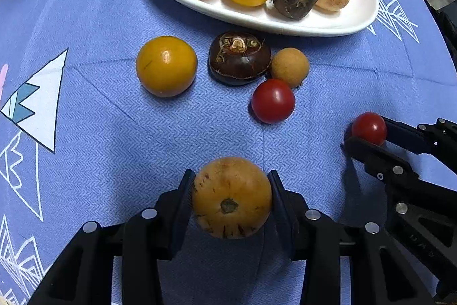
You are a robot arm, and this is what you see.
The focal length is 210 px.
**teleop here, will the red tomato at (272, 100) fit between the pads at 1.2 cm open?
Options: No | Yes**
No

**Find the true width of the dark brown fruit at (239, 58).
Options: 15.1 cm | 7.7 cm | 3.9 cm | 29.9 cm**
3.9 cm

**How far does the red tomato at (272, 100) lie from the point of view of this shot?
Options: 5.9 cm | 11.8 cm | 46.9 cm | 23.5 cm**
11.8 cm

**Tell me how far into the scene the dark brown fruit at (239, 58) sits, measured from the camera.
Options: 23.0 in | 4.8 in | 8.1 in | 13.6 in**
4.8 in

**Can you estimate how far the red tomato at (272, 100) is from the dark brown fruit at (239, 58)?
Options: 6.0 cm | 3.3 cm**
3.3 cm

